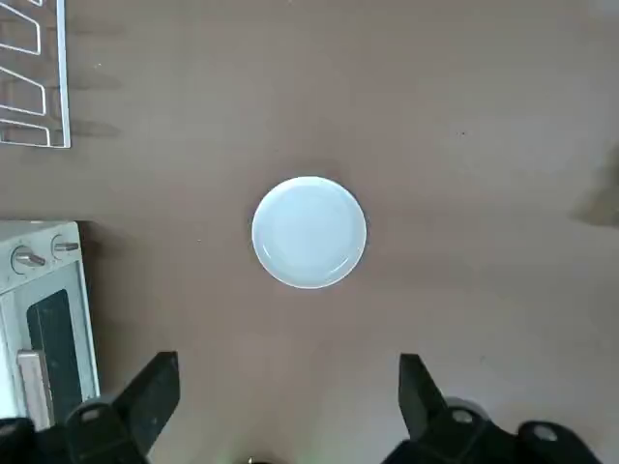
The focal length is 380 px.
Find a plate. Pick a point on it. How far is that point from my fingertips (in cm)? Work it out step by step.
Where the fingertips would meet: pixel (291, 359), depth ≈ 15.6 cm
Plate: pixel (308, 226), depth ≈ 61.8 cm
Forward = object depth − fingertip depth = 61.8 − 15.6 = 46.2 cm
Right of the fingertips ≈ 0.3 cm
Down from the fingertips ≈ -6.8 cm
Distance = √(forward² + right² + down²) = √(46.2² + 0.3² + (-6.8)²) = 46.7 cm
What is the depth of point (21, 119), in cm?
59.3
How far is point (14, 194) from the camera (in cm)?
62.1
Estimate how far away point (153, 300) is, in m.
0.657
